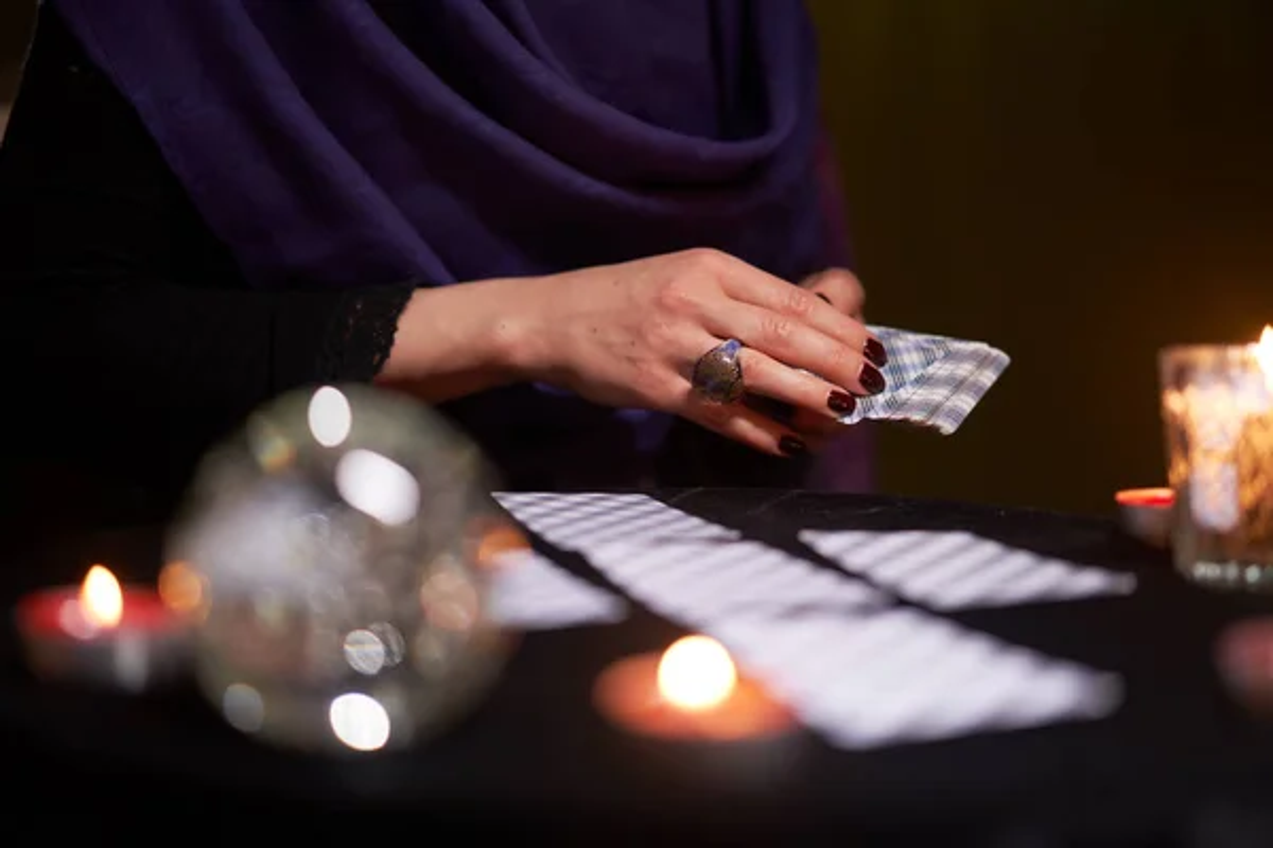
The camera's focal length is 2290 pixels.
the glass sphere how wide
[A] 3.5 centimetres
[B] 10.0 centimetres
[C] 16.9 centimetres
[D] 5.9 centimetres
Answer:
[B]
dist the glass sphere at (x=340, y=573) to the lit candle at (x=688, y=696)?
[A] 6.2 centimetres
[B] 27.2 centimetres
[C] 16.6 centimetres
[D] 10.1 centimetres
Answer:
[D]
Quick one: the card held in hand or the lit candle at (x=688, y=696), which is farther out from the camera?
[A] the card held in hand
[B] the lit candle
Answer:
[A]
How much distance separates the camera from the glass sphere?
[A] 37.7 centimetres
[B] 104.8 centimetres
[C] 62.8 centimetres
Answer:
[C]
